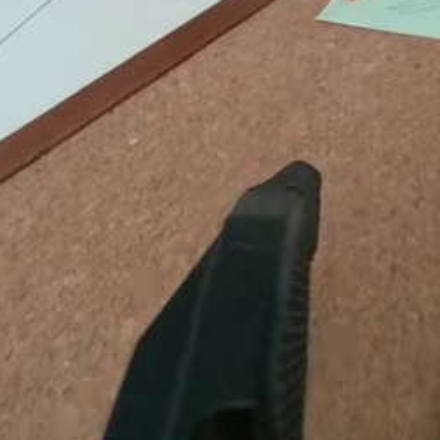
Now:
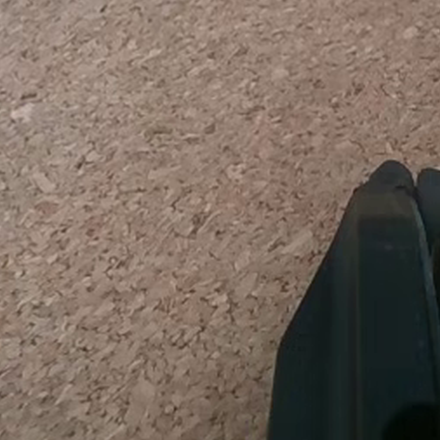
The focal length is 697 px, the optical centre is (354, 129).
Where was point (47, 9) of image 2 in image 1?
[271, 127]
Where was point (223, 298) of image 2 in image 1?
[414, 315]
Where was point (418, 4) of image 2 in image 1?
out of view
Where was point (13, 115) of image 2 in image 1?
hidden
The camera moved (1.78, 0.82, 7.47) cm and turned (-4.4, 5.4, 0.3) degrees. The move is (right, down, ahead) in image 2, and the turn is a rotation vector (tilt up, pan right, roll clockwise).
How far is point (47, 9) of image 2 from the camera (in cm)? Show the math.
In image 1: (271, 127)
Lens distortion: small
Without the rotation = (271, 127) rotated by (4.4, -5.4, -0.3) degrees = (203, 73)
Parallax in x = 203 − 47 = 156 px
Pixels from centre = 203 − 354 = -151 px
Depth = (focal length × move right − pixels from centre × move ahead) ÷ parallax = (697 × 1.78 − (-151) × 7.47) ÷ 156 = (1240.66 − (-1127.97)) ÷ 156 = 2368.63 ÷ 156 = 15.2 cm
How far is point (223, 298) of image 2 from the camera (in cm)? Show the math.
In image 1: (414, 315)
Lens distortion: small
Without the rotation = (414, 315) rotated by (4.4, -5.4, -0.3) degrees = (348, 258)
Parallax in x = 348 − 223 = 125 px
Pixels from centre = 348 − 354 = -6 px
Depth = (focal length × move right − pixels from centre × move ahead) ÷ parallax = (697 × 1.78 − (-6) × 7.47) ÷ 125 = (1240.66 − (-44.82)) ÷ 125 = 1285.48 ÷ 125 = 10.3 cm
